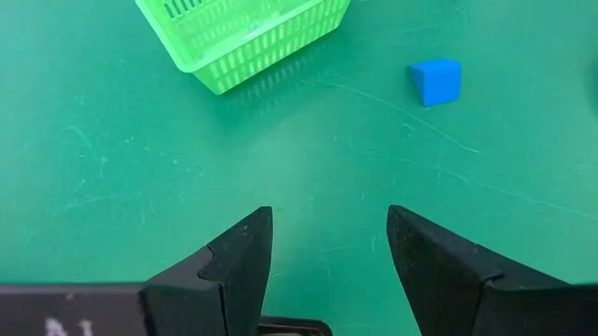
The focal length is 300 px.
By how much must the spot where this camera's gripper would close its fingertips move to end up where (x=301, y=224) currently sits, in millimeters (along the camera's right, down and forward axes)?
(-10, 18, 102)

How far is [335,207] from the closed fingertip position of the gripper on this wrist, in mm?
106

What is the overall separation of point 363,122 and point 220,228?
0.134 meters

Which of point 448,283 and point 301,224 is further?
point 301,224

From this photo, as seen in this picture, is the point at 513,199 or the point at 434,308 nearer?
the point at 434,308

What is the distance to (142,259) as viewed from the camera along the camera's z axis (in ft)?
0.671

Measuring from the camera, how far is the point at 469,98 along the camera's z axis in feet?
0.795

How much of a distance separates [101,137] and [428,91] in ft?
0.855

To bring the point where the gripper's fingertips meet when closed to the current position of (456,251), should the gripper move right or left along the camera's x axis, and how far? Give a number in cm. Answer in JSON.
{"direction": "right", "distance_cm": 2.6}

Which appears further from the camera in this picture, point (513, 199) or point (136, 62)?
point (136, 62)

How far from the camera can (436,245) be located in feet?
0.243

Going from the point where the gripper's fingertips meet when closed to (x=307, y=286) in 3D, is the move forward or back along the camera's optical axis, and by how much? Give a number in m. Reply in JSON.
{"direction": "forward", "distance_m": 0.088}

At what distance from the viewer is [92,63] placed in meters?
0.261

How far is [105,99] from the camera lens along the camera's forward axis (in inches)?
9.82

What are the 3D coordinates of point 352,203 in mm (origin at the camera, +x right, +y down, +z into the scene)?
(36, 23, 215)

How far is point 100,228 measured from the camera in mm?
212

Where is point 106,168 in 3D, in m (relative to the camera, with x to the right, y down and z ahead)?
(-0.148, -0.002, 0.229)

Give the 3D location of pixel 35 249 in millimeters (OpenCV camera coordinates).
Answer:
(-185, 55, 209)

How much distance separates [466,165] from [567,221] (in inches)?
2.94

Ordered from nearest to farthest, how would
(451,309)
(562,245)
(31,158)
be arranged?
(451,309) → (562,245) → (31,158)

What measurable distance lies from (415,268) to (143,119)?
0.235 meters

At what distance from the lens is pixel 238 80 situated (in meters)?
0.242

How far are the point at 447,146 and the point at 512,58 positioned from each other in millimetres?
105

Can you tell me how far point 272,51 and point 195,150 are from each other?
0.097m

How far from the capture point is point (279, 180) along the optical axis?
22.4cm

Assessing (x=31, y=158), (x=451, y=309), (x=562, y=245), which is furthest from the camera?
(x=31, y=158)

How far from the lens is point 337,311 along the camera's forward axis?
7.60 inches
